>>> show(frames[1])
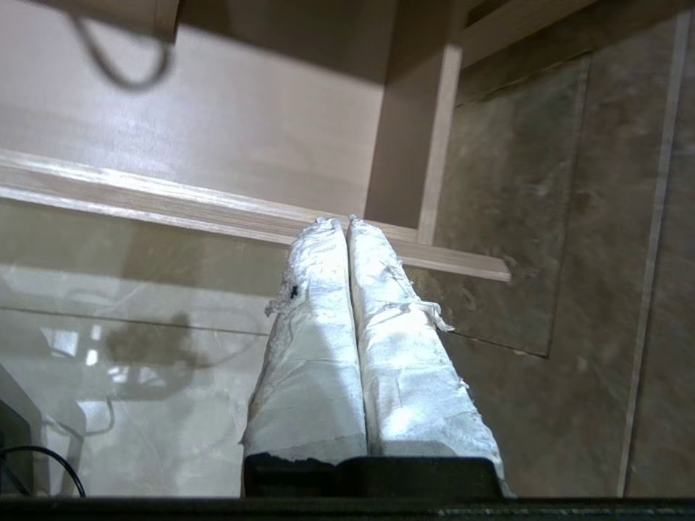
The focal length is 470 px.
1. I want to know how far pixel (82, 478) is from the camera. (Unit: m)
0.644
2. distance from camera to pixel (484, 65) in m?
0.525
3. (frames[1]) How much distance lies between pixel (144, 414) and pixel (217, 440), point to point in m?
0.118
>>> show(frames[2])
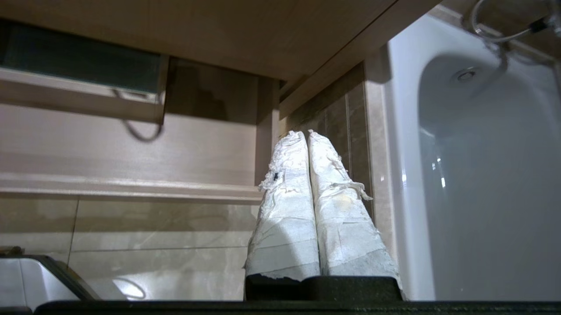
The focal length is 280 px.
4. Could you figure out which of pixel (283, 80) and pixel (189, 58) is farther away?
pixel (283, 80)
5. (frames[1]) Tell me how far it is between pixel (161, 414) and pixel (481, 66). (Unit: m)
0.627
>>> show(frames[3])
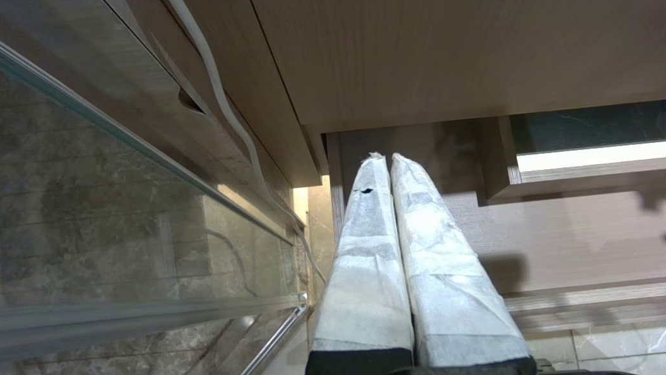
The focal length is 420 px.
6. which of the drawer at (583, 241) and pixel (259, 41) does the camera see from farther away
drawer at (583, 241)
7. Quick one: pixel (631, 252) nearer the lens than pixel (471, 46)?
no
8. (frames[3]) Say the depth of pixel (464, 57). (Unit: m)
0.329
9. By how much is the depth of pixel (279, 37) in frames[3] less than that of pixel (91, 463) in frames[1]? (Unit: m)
0.354
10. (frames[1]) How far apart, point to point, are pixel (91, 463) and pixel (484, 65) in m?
0.725
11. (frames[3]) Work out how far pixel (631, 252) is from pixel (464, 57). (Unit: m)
0.540
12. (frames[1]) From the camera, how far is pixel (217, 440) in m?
0.701
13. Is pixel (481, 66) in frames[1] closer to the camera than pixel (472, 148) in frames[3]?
yes
